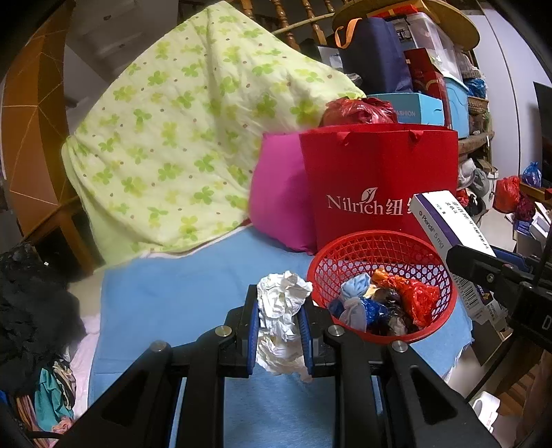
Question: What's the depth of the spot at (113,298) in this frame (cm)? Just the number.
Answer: 56.1

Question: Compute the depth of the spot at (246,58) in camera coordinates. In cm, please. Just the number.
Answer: 68.2

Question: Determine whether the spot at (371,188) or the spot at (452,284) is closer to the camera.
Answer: spot at (452,284)

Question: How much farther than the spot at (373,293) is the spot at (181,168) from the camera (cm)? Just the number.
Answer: 59.5

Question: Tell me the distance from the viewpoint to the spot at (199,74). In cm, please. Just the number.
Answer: 81.8

